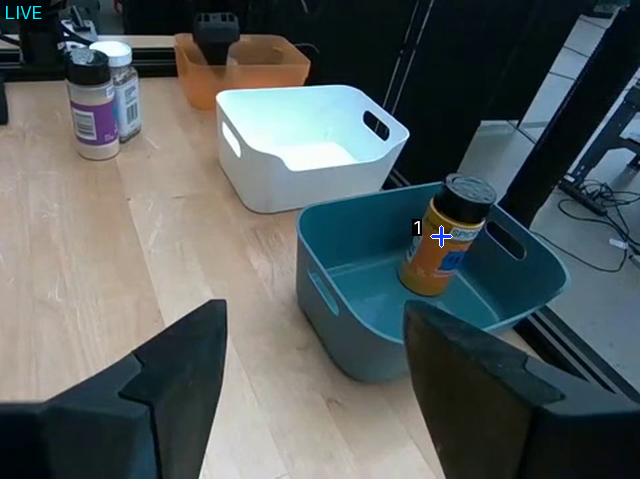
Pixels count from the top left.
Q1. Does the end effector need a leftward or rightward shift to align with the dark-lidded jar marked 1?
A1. right

